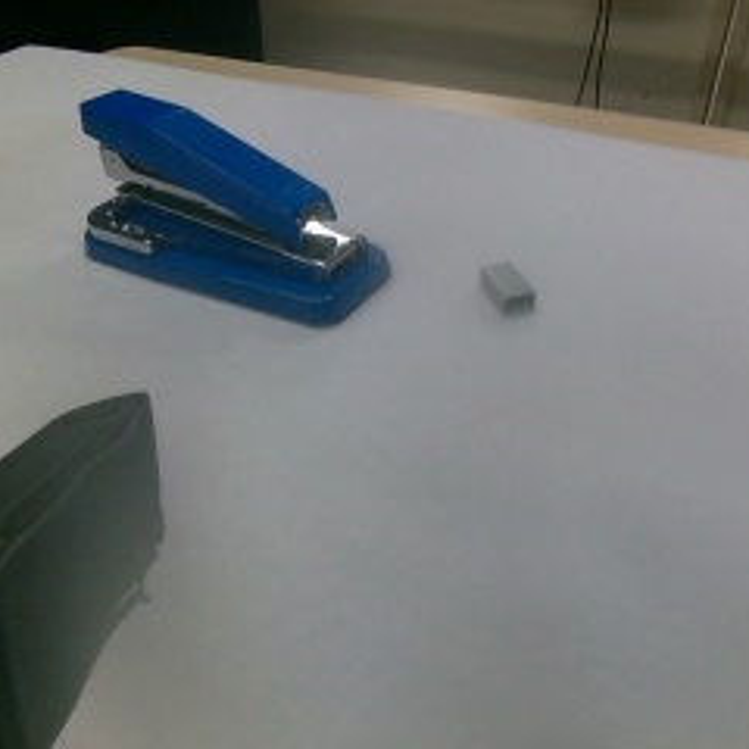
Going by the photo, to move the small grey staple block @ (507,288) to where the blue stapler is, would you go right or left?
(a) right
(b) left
b
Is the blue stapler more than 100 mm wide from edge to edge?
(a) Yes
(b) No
b
